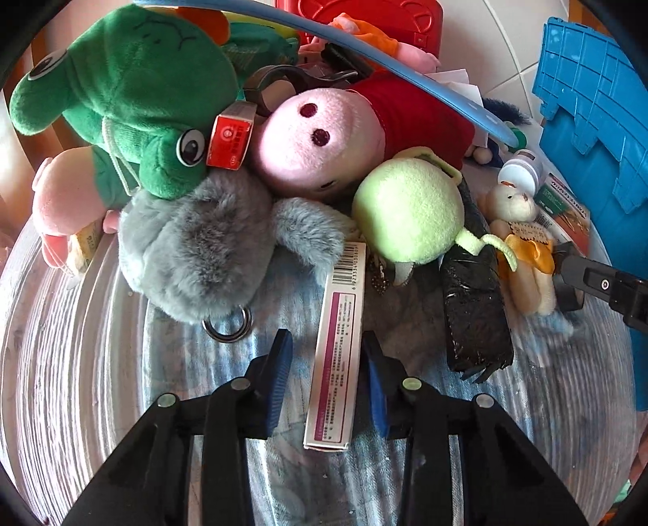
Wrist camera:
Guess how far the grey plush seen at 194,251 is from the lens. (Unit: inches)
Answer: 3.7 in
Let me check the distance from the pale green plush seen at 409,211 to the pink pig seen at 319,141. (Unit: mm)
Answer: 50 mm
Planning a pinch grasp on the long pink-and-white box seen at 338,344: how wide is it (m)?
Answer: 0.018 m
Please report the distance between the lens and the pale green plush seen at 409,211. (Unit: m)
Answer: 0.106 m
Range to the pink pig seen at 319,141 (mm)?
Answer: 92 mm
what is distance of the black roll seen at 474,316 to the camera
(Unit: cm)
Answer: 9.7 cm
